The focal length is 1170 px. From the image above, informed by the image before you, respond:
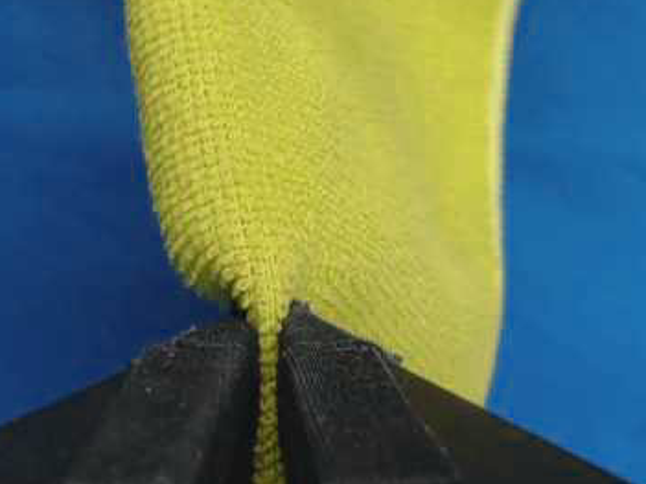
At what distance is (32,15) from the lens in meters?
0.26

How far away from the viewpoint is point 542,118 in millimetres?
256

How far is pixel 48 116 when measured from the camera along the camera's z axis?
0.25 meters

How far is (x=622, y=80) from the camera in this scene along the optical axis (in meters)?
0.26

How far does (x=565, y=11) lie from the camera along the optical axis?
10.27 inches

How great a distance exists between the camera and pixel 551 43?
0.26 meters
